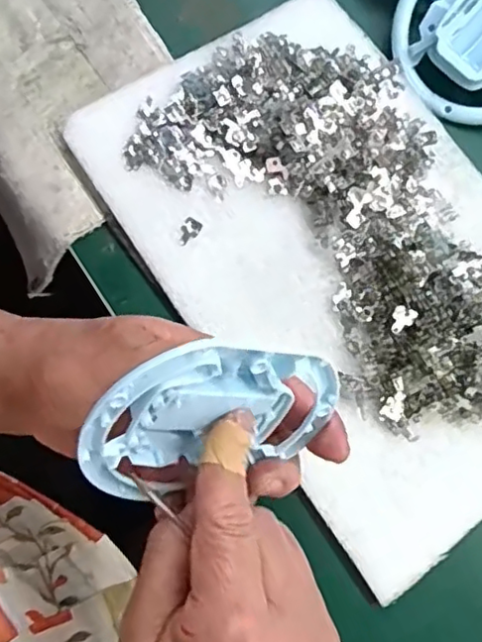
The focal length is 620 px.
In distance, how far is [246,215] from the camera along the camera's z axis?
1.153 ft

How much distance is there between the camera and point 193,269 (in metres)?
0.346

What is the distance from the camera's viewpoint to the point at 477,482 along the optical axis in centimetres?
32.4

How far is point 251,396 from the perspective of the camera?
25.5 centimetres

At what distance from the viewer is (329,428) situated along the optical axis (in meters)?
0.273

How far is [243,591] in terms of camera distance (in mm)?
218

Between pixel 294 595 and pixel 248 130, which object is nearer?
pixel 294 595

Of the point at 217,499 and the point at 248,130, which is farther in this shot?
the point at 248,130

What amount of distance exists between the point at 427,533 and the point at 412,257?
0.475 feet

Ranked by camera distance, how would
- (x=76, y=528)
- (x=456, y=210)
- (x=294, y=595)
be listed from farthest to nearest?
1. (x=76, y=528)
2. (x=456, y=210)
3. (x=294, y=595)

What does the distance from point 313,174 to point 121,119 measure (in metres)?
0.114

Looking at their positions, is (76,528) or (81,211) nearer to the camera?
(81,211)

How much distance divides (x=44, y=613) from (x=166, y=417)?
20.4 centimetres

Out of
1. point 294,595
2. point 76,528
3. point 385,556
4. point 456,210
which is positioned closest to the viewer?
point 294,595

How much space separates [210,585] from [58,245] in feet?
0.705

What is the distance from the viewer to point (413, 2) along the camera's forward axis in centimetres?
37.0

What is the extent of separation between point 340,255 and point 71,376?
162mm

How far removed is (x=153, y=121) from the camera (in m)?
0.354

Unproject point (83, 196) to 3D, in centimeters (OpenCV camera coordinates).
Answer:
(-9.0, -7.2, 35.8)

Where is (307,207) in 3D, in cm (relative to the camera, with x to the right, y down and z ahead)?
(3.8, -6.4, 35.1)

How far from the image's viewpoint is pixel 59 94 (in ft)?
1.212

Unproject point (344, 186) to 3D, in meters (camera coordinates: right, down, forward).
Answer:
(0.058, -0.075, 0.345)

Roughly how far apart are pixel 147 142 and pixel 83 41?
0.086 m
